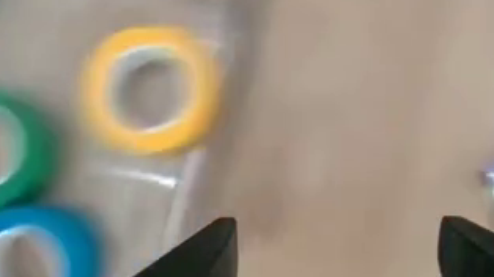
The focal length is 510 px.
**The yellow roll at (147, 43) stays put; if you carried the blue roll at (52, 225) there, would you move it right or left across the image?**
right

**Estimate the width of the yellow roll at (147, 43): is it below 10cm? (Y/N)**
Y

**Which way in the image, up or down, should the robot move the blue roll at (52, 225) to put it at the yellow roll at (147, 43)?**
up

